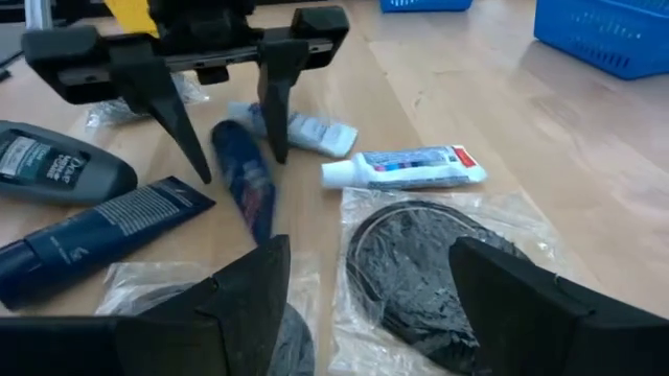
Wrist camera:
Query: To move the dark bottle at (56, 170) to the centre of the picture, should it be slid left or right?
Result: Right.
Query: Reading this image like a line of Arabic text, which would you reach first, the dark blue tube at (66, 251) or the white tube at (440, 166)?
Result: The white tube.
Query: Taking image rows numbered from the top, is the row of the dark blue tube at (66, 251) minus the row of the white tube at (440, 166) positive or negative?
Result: Positive.
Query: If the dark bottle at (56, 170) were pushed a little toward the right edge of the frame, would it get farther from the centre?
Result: No.
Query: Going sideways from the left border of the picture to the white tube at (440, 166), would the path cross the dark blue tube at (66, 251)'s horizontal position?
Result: Yes.
